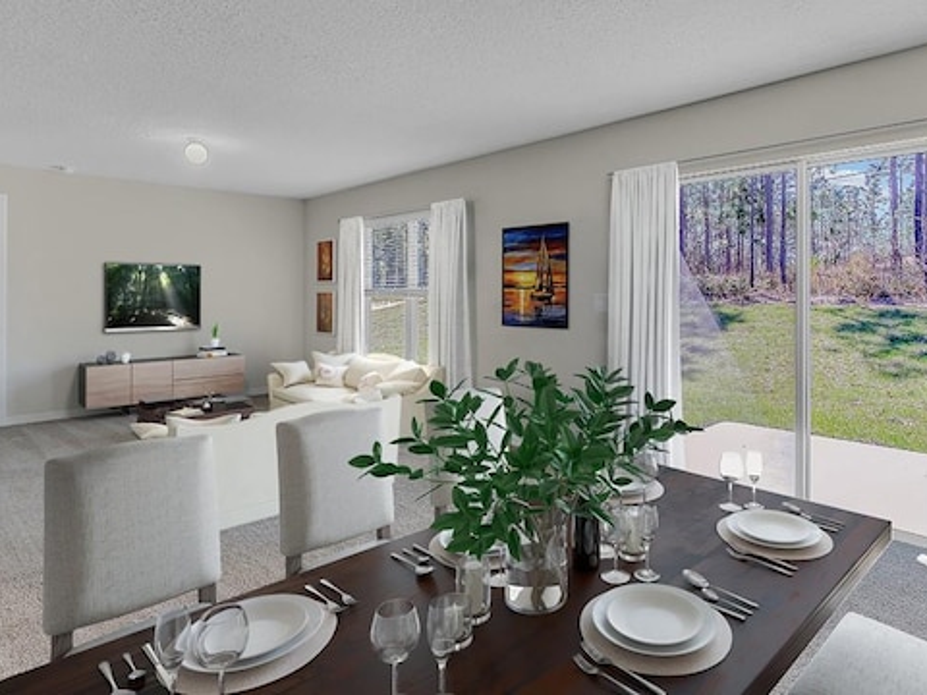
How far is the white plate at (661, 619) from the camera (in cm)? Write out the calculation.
Edges: (591, 617), (715, 622)
Real size across the view ≈ 24.9 cm
Apparent size = sqrt((715 - 591)^2 + (622 - 617)^2) = 124 px
Focal length ≈ 600 px
Distance from the camera = focal length * real size / apparent size = 600 * 24.9 / 124 = 120.5 cm
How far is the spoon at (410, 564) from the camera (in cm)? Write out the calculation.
Edges: (390, 555), (432, 573)
Real size across the view ≈ 11.7 cm
Apparent size = sqrt((432 - 390)^2 + (573 - 555)^2) = 46 px
Distance from the camera = focal length * real size / apparent size = 600 * 11.7 / 46 = 152.6 cm
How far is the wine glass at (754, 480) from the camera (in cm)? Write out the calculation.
Edges: (753, 450), (753, 508)
Real size across the view ≈ 18.5 cm
Apparent size = 508 - 450 = 58 px
Distance from the camera = focal length * real size / apparent size = 600 * 18.5 / 58 = 191.4 cm
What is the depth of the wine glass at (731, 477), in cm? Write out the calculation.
Edges: (731, 451), (731, 512)
Real size across the view ≈ 20.0 cm
Apparent size = 512 - 451 = 61 px
Distance from the camera = focal length * real size / apparent size = 600 * 20.0 / 61 = 196.7 cm
